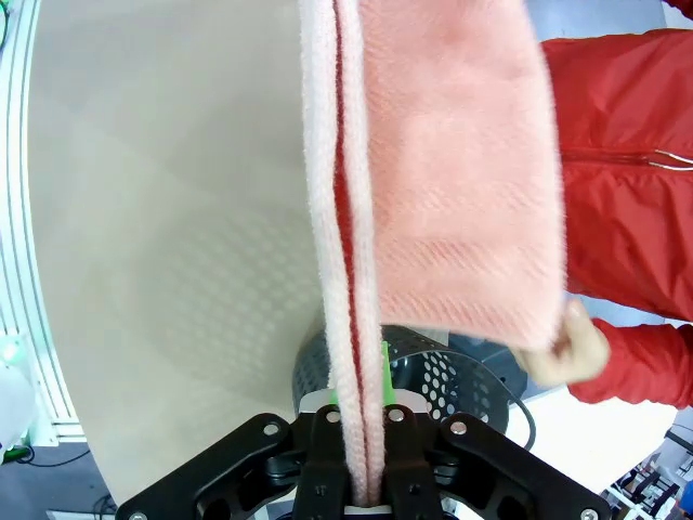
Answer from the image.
How far away does point x=521, y=429 sit from the point where this was shot?
A: 152 cm
B: 74 cm
Answer: B
How far away does point x=167, y=25 sit from the point where this was shot?
A: 11 cm
B: 75 cm
C: 21 cm
D: 39 cm
Answer: D
How far away does point x=64, y=482 sit from the point where this was shot?
A: 294 cm
B: 135 cm
Answer: B
